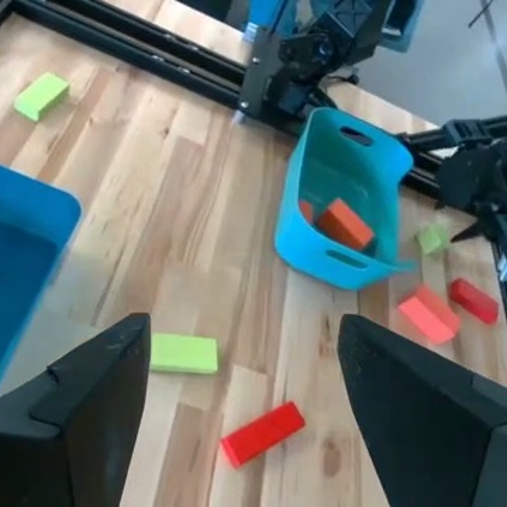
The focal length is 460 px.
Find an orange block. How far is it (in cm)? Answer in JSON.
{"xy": [426, 309], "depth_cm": 51.5}
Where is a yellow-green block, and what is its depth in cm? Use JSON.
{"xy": [47, 89], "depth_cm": 50.0}
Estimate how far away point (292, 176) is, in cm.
50.5
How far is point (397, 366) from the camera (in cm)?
8.0
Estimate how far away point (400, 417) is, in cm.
7.9
